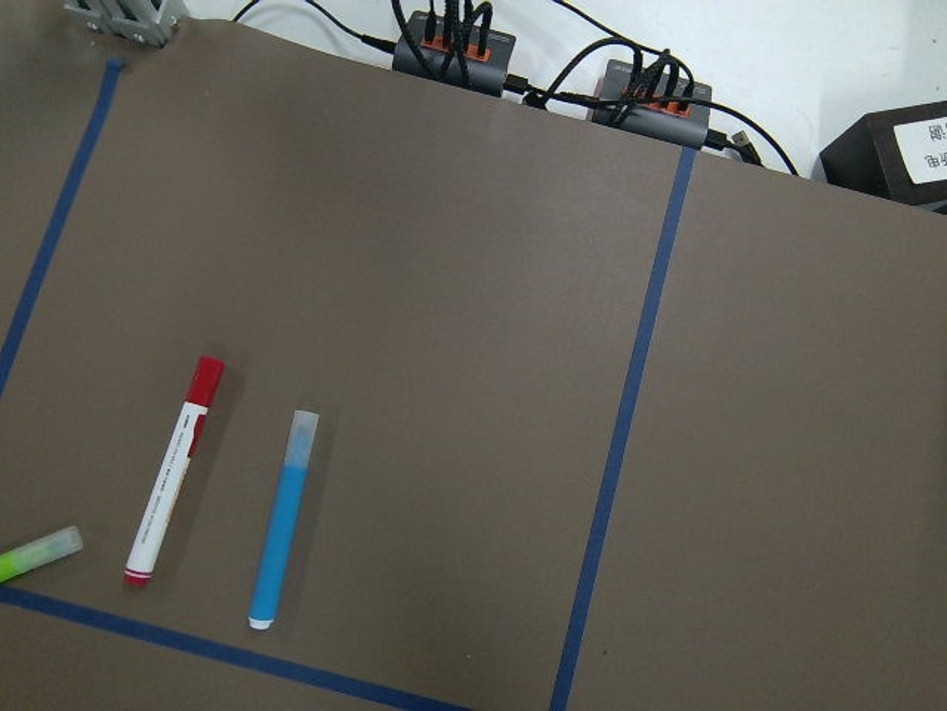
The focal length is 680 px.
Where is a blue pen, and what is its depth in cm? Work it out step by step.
Position in the image: (280, 541)
Edge pixels: (258, 630), (308, 412)
Span in pixels = √((308 − 258)² + (630 − 412)²) = 224 px
Actual span ≈ 13.4 cm
Distance = focal length × actual span ÷ span in pixels = 680 × 13.4 ÷ 224 = 40.7 cm
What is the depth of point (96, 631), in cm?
41.5
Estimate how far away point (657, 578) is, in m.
0.436
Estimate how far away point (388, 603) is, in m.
0.426
